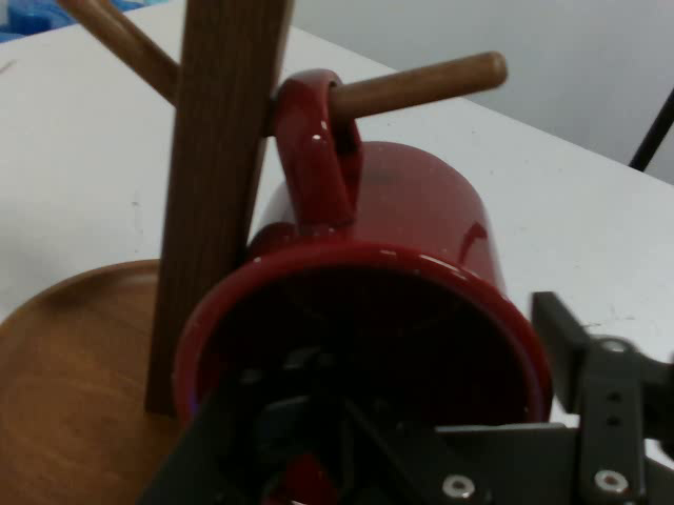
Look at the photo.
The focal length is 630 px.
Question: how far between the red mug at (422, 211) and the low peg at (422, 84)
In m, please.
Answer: 0.033 m

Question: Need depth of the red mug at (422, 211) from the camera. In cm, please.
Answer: 17.1 cm

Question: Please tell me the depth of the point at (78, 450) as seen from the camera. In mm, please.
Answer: 218 mm

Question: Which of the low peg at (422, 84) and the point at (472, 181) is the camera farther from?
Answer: The point at (472, 181)

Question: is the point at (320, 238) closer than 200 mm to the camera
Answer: Yes

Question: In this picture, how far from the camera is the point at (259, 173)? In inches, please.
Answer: 7.3 in

